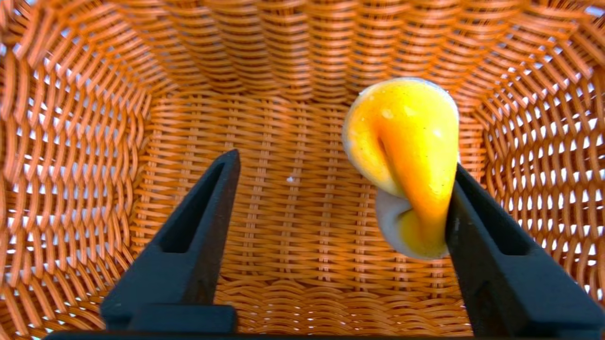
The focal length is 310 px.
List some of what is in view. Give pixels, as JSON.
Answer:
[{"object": "food", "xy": [409, 165]}]

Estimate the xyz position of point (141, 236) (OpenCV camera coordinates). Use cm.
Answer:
(-10.8, 4.2, 20.1)

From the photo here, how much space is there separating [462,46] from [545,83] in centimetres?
5.1

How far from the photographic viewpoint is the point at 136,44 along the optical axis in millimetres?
179

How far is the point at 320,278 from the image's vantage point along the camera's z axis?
7.79 inches

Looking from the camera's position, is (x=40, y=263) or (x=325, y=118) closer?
(x=40, y=263)

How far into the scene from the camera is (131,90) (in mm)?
201

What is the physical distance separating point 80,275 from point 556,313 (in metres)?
0.21

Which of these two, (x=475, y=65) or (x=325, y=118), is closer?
(x=475, y=65)

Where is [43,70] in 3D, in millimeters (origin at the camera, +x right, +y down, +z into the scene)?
(-132, -51, 153)

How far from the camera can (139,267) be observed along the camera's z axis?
0.230ft

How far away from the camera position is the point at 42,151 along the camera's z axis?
0.15 meters

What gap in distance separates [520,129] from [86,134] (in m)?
0.26

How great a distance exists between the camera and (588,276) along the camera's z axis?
0.14 meters

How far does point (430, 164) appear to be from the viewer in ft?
0.29

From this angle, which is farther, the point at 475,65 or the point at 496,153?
the point at 496,153

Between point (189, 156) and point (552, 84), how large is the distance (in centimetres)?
22.1

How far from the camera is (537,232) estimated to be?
0.17 m
